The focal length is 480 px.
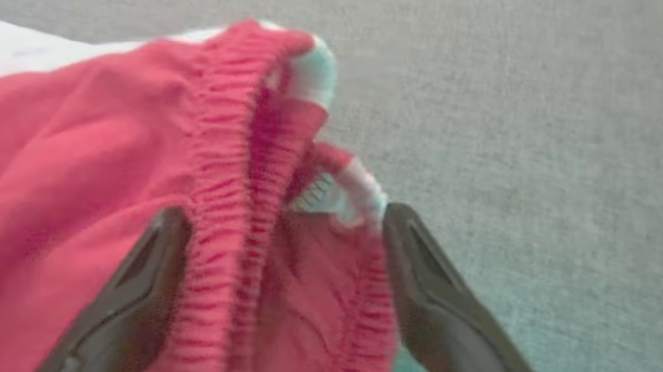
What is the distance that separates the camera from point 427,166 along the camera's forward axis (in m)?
0.157

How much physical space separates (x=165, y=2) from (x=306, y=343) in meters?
0.167

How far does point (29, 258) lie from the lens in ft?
0.358

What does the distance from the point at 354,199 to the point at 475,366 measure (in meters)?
0.060

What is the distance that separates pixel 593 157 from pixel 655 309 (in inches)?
1.94

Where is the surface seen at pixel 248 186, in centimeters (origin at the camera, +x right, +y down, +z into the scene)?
(-1.8, 0.0, 10.5)

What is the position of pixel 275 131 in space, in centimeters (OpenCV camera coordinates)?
(-1.4, -1.3, 11.4)

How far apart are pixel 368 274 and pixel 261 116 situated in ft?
0.156

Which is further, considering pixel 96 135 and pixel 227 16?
pixel 227 16

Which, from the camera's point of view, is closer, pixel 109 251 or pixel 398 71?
pixel 109 251

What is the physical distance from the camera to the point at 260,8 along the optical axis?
20.4 centimetres

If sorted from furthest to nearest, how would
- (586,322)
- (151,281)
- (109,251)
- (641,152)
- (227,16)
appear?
1. (227,16)
2. (641,152)
3. (586,322)
4. (109,251)
5. (151,281)

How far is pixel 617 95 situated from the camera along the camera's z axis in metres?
0.176

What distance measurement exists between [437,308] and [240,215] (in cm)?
4.3

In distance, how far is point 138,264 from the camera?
3.41 inches

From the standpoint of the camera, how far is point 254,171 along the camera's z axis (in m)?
0.109

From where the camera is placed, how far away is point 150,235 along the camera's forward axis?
92 millimetres

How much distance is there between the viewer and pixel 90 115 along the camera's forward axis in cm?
11.8

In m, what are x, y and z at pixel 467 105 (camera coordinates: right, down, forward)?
(0.046, -0.028, 0.172)

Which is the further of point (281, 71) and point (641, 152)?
point (641, 152)

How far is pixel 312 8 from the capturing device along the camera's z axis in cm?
20.4

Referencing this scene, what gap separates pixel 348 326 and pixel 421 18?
0.448ft

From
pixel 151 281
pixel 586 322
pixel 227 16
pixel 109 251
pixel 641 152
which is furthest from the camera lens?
pixel 227 16
